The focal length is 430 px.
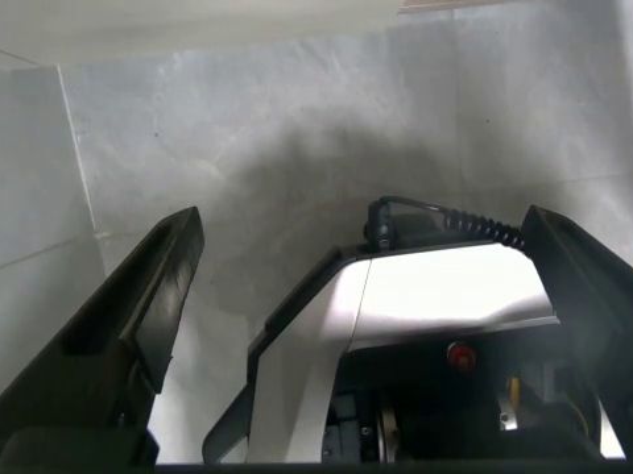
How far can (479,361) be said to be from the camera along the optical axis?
0.438 m

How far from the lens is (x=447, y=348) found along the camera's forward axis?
1.425 ft

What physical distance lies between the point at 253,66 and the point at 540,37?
0.408 metres

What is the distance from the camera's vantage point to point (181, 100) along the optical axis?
0.592 metres

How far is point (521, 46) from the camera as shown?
0.601 meters

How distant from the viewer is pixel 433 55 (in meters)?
0.598

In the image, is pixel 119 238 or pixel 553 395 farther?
pixel 119 238

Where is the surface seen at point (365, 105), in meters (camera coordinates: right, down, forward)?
(0.070, -0.186, 0.608)

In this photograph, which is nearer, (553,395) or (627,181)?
(553,395)

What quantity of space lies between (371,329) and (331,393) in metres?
0.084

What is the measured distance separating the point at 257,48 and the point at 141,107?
0.177 m

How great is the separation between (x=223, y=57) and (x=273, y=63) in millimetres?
67

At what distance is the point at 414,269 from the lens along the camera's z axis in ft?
1.338

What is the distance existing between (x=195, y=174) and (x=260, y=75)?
164mm

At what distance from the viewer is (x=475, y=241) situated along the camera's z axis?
0.407 m

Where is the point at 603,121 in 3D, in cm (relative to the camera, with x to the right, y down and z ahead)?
(43.5, -17.5, 63.0)

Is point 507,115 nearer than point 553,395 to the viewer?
No

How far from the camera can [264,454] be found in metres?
0.457

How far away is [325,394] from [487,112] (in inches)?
18.00

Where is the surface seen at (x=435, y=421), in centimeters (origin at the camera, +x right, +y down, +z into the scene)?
(13.1, 20.3, 46.2)

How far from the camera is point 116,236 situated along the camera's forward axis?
2.073 ft
